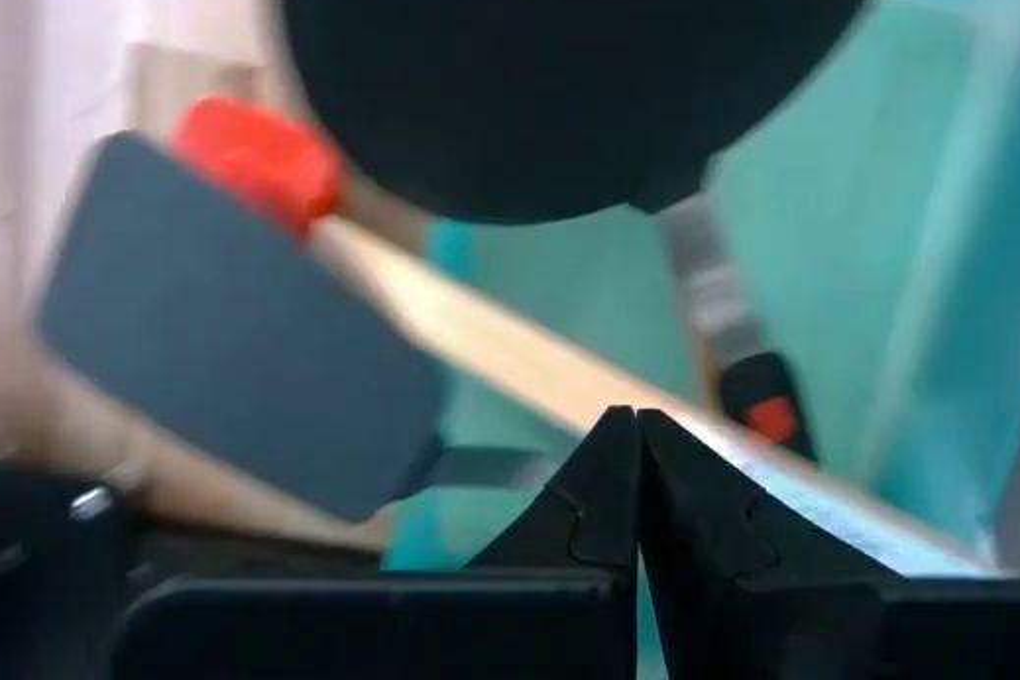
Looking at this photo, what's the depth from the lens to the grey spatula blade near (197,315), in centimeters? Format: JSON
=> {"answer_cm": 17.4}
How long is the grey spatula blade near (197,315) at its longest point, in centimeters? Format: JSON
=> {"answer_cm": 11.8}
